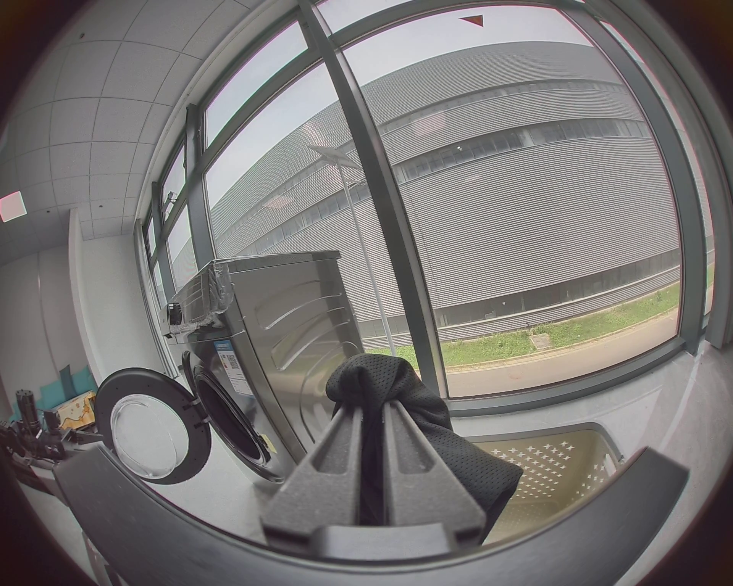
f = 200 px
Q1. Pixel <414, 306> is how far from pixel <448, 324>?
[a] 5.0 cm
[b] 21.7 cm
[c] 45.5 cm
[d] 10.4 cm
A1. [b]

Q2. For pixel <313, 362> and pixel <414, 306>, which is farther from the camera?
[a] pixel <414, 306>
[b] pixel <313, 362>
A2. [a]

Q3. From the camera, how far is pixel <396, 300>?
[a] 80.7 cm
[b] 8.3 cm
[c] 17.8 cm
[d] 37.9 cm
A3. [a]

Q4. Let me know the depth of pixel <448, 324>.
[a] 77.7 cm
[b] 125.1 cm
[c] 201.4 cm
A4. [a]

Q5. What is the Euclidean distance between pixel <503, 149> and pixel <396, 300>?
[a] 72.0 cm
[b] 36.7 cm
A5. [a]

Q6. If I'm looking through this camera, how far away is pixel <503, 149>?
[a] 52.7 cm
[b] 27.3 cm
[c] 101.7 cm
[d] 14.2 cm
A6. [a]

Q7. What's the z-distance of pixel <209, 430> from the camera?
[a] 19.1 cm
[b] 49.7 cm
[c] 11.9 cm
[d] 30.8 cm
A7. [b]

